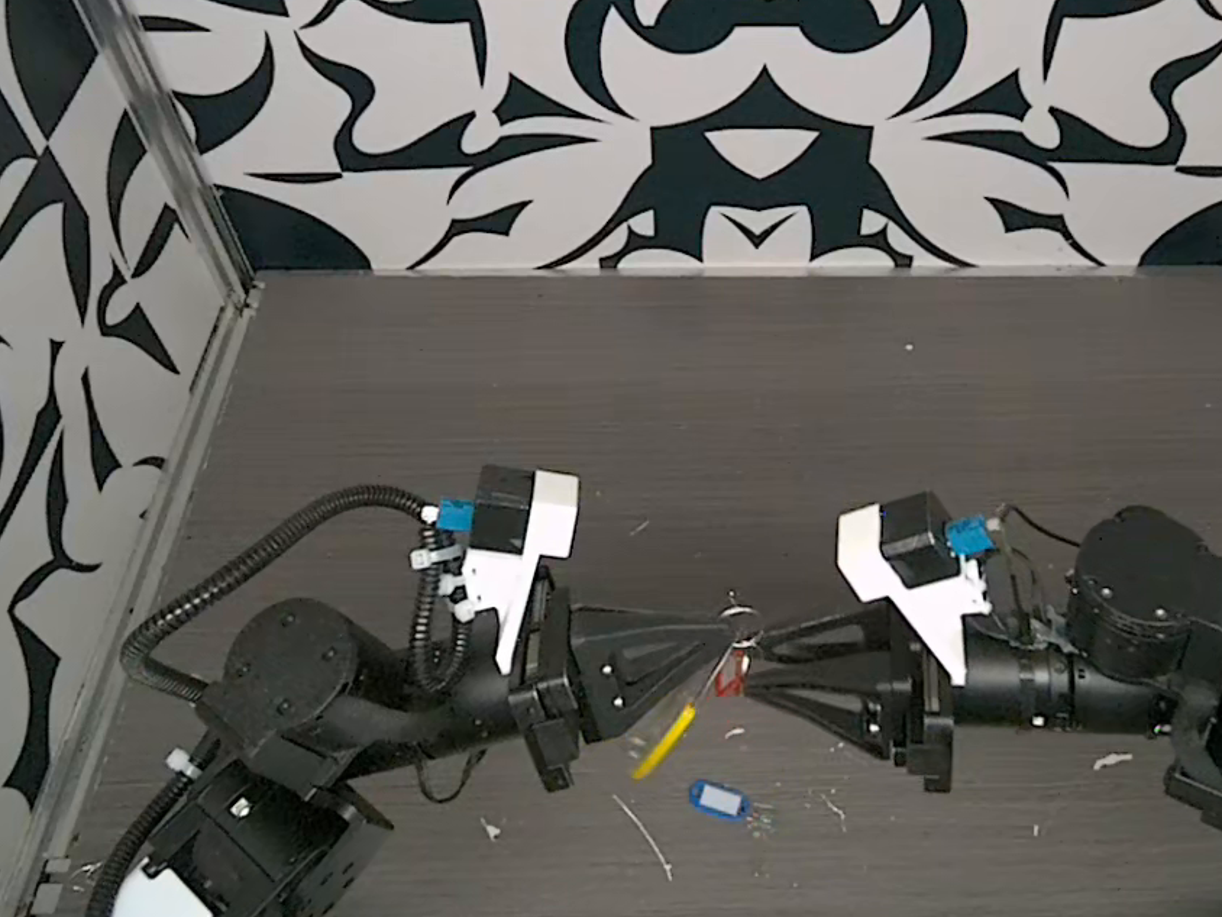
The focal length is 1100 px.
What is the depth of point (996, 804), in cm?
86.7
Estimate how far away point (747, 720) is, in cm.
54.6
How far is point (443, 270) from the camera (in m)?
1.255
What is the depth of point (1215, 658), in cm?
45.4
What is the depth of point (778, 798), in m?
0.869
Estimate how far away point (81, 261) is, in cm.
99.8
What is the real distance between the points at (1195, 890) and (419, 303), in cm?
94.0
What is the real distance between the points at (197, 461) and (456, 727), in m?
0.720
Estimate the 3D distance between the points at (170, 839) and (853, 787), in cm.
53.8
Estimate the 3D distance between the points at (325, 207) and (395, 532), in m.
0.800
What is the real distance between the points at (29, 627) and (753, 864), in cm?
62.8
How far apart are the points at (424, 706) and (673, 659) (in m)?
0.121
